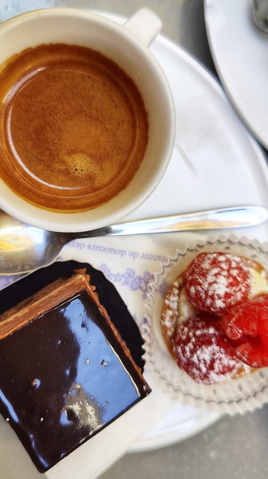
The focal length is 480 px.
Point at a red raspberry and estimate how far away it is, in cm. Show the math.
Pixel: (204, 350)
Edges: (189, 319), (219, 381)
Size in pixels = sqrt((219 - 189)^2 + (381 - 319)^2) = 69 px
Physical size: about 2.3 cm
Distance from the camera = focal length * physical size / size in pixels = 480 * 2.3 / 69 = 16.0 cm
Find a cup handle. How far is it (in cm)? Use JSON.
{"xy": [144, 25], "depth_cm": 13.2}
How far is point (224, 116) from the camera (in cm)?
16.9
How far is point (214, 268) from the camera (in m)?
0.160
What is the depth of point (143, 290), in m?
0.176
